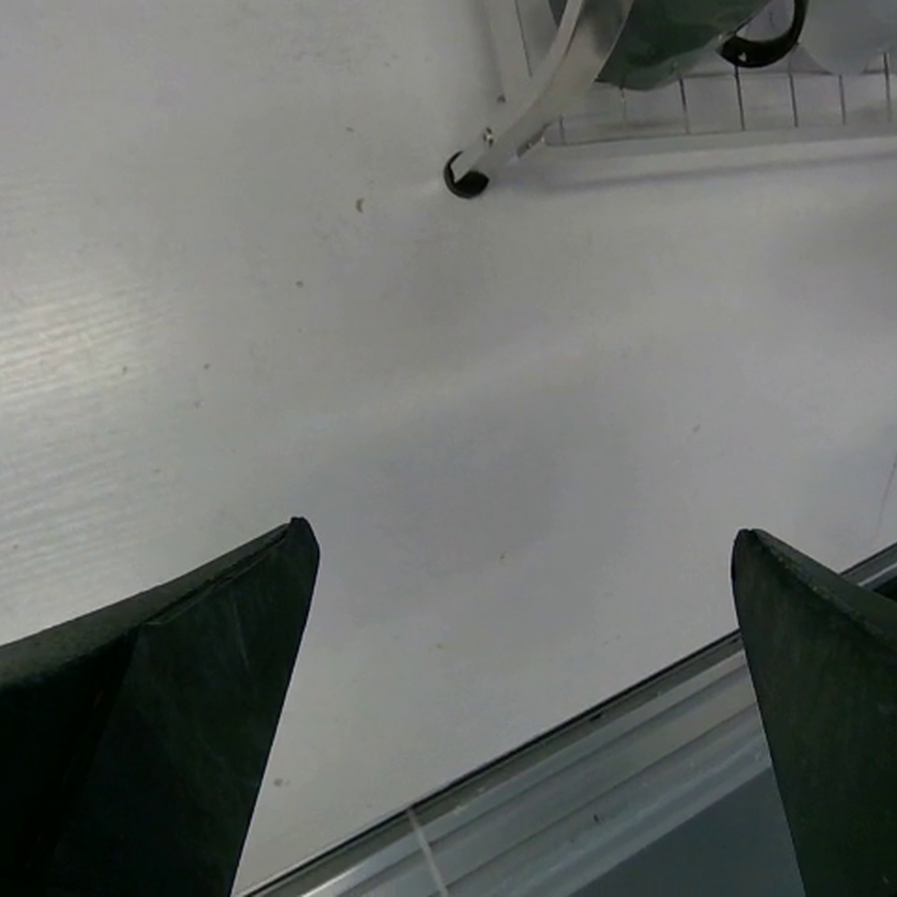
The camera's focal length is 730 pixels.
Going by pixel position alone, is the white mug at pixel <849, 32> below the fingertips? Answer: No
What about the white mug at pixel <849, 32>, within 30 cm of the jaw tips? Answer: No
